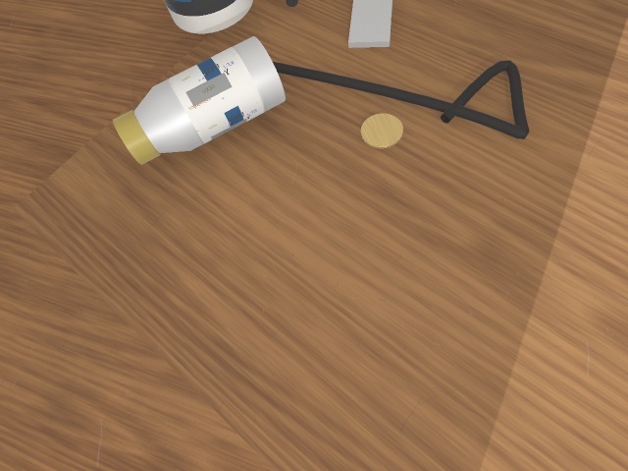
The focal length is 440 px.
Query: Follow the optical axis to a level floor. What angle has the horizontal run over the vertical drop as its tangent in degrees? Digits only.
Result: 27
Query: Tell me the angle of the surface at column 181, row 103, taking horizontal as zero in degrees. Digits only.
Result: 32
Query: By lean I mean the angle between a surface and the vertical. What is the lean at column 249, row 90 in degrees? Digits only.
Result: 28
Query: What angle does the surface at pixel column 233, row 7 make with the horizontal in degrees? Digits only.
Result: 90
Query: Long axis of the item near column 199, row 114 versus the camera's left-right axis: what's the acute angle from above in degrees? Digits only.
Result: 29
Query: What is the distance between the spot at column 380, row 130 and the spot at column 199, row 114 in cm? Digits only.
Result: 10.7
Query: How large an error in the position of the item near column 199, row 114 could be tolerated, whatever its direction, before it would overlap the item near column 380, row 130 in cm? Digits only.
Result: 5.1
